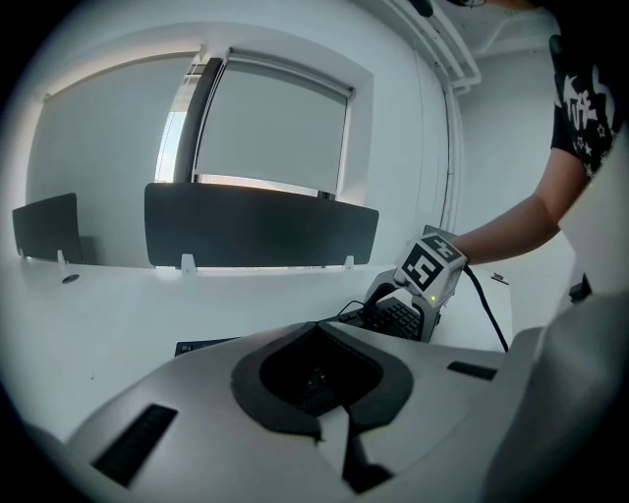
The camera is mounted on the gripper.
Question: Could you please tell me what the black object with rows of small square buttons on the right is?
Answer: It is a computer keyboard.

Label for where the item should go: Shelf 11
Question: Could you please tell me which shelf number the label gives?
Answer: Shelf 11.

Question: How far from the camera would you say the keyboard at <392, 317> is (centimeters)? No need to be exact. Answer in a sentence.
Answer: The distance between the lens and the keyboard at <392, 317> is 27 centimetres.

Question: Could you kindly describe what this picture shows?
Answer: A wide-angle view over a white desk with dark divider panels and a keyboard, where a person's arm reaches in from the right with a gripper device bearing black-and-white square markers.

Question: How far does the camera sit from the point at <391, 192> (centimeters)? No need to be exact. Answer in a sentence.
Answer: From the viewpoint of this photo, the point at <391, 192> is 69 centimetres away.

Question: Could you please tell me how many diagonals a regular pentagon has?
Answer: A regular pentagon has five diagonals.

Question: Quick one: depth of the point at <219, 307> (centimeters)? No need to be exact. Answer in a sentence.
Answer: The distance between the lens and the point at <219, 307> is 26 centimetres.

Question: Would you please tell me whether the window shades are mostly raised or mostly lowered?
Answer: Mostly lowered.

